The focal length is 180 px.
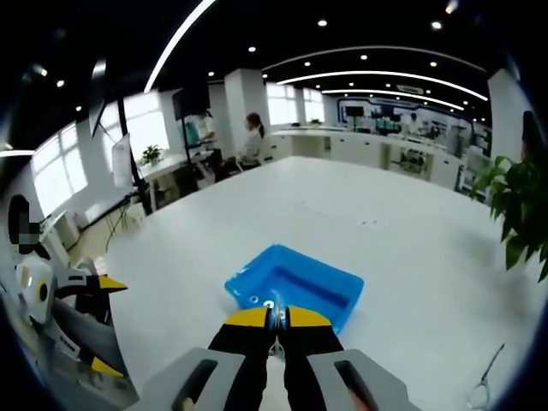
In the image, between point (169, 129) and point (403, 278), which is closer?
point (403, 278)

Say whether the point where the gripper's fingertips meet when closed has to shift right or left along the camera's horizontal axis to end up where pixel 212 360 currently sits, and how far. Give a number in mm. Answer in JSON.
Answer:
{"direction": "left", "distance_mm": 27}

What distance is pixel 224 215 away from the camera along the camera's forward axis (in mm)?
535

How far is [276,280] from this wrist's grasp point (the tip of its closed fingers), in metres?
0.182

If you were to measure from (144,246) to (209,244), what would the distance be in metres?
0.231

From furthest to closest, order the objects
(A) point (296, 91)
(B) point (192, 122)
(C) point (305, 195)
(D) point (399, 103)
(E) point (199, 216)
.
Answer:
(A) point (296, 91), (D) point (399, 103), (B) point (192, 122), (C) point (305, 195), (E) point (199, 216)

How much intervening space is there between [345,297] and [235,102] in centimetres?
462.6

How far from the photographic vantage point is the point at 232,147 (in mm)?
4630

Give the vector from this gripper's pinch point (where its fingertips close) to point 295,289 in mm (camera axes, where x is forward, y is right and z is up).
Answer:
(157, 29, -52)

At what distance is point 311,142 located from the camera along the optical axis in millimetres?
3383

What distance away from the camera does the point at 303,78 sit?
4102 millimetres

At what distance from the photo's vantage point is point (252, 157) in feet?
6.939

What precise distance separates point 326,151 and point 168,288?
4.058m

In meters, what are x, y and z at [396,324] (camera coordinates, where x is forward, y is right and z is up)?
(0.194, 0.180, -0.154)

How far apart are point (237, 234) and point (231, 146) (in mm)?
4800

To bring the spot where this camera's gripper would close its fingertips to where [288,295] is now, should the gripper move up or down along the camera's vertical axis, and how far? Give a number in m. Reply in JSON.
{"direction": "down", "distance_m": 0.059}

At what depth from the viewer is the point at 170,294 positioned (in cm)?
28.8

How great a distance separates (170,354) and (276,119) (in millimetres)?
5843

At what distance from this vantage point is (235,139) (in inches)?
166.68

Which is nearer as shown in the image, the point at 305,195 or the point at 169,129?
the point at 305,195

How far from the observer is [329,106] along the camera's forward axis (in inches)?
208.50

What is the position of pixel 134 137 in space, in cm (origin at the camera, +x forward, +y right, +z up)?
(287.9, -322.0, 191.3)

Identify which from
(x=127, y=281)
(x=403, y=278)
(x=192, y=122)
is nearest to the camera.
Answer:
(x=403, y=278)

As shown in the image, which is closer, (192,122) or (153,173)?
(192,122)

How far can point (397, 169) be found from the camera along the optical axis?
327.3 centimetres

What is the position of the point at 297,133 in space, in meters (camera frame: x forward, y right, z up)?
(3.127, 0.415, 1.661)

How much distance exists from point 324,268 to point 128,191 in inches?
30.38
